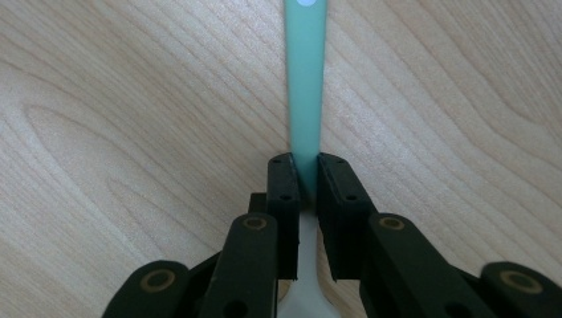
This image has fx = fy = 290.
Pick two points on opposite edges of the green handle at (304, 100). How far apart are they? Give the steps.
True span ≈ 1.1 cm
Opposite edges: (289, 100), (321, 100)
Span in pixels = 321 - 289 = 32 px
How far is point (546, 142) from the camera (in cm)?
11.2
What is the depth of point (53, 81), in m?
0.103
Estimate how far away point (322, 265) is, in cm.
11.3
